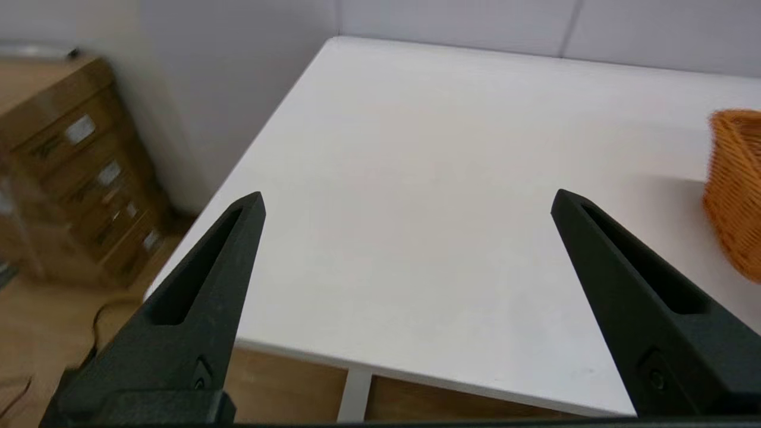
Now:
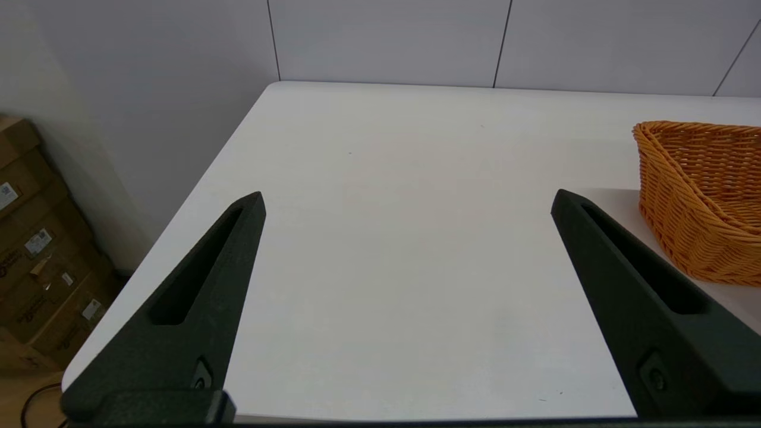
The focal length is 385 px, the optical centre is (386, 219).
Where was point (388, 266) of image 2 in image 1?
[433, 232]
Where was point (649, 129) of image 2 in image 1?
[730, 119]
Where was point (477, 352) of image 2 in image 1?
[512, 323]
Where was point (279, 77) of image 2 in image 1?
[339, 30]
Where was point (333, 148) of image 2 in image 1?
[388, 109]
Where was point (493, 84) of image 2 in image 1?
[562, 54]
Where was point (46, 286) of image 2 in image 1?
[114, 215]
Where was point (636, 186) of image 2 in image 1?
[703, 178]
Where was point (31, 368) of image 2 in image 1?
[101, 285]
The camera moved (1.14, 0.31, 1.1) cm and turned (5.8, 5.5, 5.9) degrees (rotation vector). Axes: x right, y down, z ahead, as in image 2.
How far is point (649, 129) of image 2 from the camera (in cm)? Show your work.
Same point in image 1: (730, 119)
Lens distortion: small
Without the rotation = (730, 119) rotated by (-5.8, -5.5, -5.9) degrees = (653, 136)
Parallax in y = 136 − 129 = 7 px, too small to triangulate
Depth by eye ≈ 38.7 cm
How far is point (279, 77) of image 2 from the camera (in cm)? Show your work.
Same point in image 1: (339, 30)
Lens distortion: small
Without the rotation = (339, 30) rotated by (-5.8, -5.5, -5.9) degrees = (287, 81)
Parallax in x = 287 − 279 = 8 px, too small to triangulate
Depth by eye ≈ 64.6 cm
